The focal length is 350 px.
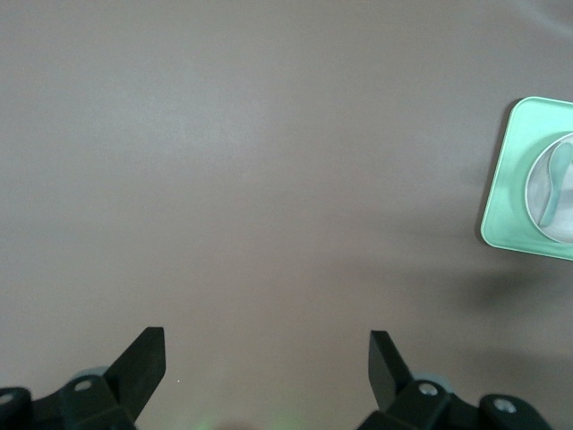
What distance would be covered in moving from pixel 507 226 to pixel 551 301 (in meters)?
0.164

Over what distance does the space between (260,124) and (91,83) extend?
29.7cm

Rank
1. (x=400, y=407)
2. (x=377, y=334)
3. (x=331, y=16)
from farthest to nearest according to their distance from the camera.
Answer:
(x=331, y=16), (x=377, y=334), (x=400, y=407)

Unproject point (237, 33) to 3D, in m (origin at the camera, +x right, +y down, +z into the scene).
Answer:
(-0.085, -0.306, 0.570)

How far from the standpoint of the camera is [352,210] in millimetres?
612

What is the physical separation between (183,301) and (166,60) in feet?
1.394

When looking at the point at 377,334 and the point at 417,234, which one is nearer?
the point at 377,334

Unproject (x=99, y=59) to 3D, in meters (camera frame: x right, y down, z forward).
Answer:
(-0.320, -0.269, 0.581)

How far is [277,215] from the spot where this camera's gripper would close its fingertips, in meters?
0.457

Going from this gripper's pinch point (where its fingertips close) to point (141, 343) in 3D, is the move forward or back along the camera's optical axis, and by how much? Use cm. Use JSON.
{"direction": "back", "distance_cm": 2.9}

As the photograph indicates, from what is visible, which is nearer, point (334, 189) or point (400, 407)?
point (400, 407)

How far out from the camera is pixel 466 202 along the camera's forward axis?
603mm

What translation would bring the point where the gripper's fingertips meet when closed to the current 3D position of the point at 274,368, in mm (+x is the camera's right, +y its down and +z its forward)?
(-18, 224, 496)

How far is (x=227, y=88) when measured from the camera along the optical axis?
1.916ft

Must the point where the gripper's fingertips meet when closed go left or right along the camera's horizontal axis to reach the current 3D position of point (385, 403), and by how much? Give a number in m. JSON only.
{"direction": "right", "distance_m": 0.045}

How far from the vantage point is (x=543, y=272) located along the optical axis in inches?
24.34

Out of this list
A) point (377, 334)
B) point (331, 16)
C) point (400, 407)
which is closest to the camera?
point (400, 407)

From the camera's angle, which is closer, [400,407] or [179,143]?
[400,407]

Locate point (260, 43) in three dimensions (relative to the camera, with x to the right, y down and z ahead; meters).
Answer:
(-0.047, -0.291, 0.572)

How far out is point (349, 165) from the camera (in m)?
0.600

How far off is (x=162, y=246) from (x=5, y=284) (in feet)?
1.023

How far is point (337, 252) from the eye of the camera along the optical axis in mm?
624

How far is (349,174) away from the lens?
0.602 metres

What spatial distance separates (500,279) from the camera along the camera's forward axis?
622mm

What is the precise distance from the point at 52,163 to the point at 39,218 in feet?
0.341

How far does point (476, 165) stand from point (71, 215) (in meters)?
0.723

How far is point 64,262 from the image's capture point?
0.638m
